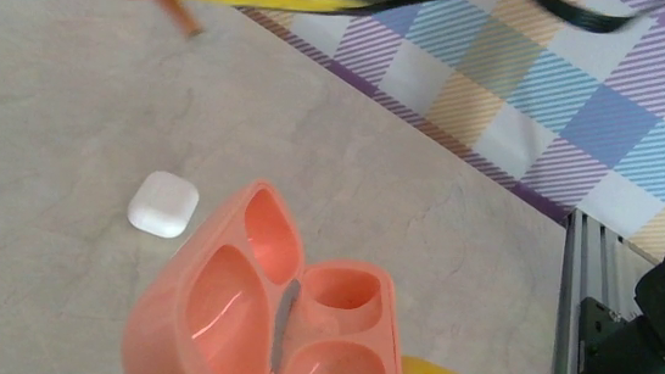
Of the salmon-pink charging case near (255,342) and the small white case near (160,211), which one is farther from the camera? Tell me briefly. -> The small white case is further away.
Width of the small white case near (160,211) please. Tell me briefly. -> Somewhere near 4.3 centimeters.
